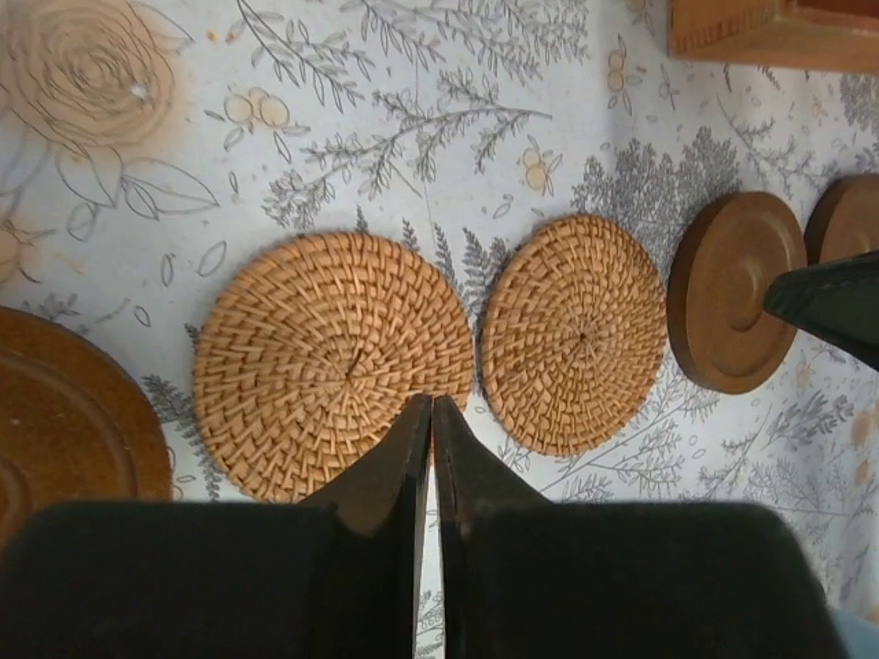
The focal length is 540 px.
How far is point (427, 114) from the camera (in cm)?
19.0
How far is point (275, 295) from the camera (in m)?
0.168
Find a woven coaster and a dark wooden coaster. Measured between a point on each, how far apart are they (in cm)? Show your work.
Woven coaster: at (574, 319), depth ≈ 23.1 cm
Dark wooden coaster: at (743, 240), depth ≈ 27.7 cm
Difference in the image plane ≈ 10.9 cm
Depth difference = 27.7 - 23.1 = 4.6 cm
Distance = sqrt(difference in the image plane^2 + depth difference^2) = sqrt(10.9^2 + 4.6^2) = 11.8 cm
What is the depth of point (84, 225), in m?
0.146
